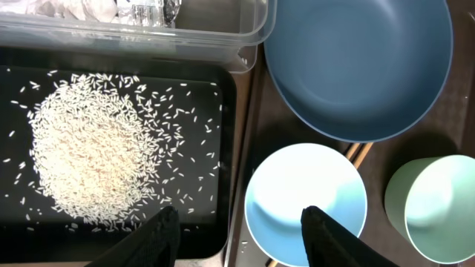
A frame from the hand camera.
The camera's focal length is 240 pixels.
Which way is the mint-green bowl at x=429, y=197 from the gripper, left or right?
Right
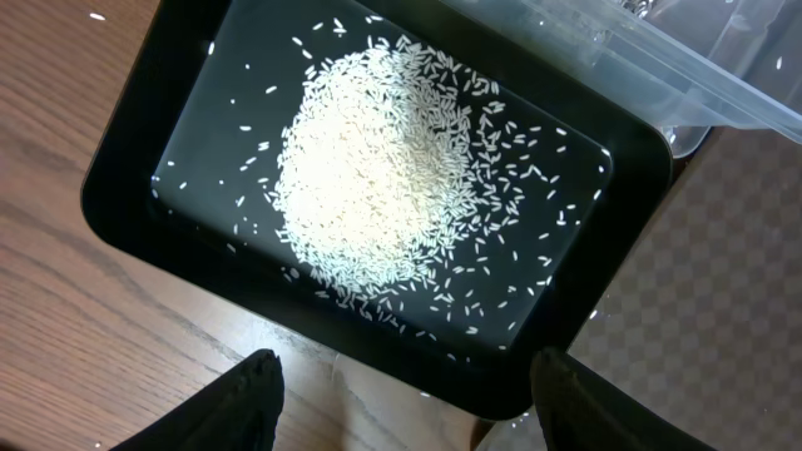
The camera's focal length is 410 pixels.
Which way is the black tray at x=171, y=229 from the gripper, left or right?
Left
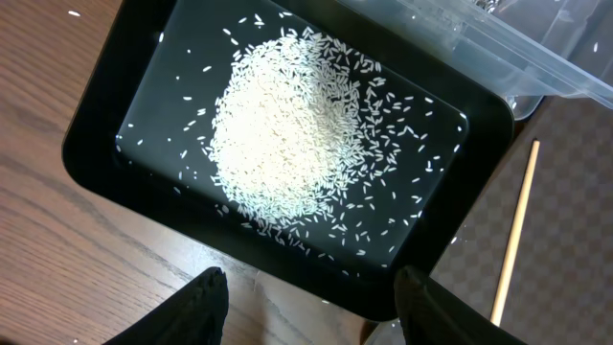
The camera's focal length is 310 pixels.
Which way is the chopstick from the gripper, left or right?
Right
